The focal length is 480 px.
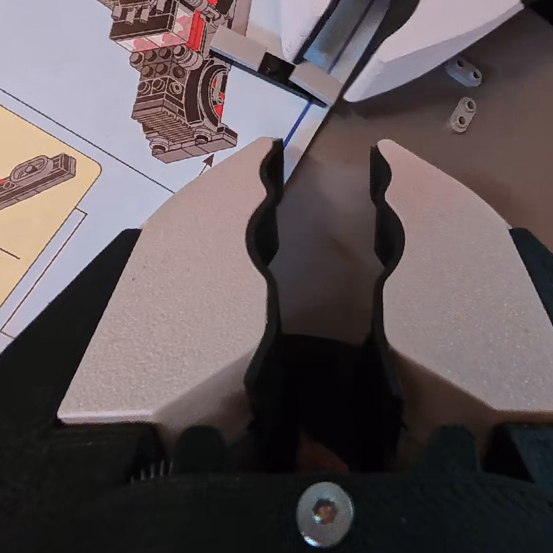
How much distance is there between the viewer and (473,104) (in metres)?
0.169

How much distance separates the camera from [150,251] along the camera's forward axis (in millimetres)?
92

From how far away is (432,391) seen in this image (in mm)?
69

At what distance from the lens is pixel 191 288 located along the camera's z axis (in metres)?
0.084

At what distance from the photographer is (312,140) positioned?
156 millimetres

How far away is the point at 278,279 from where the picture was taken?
0.502 ft

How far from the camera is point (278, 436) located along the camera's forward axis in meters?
0.142
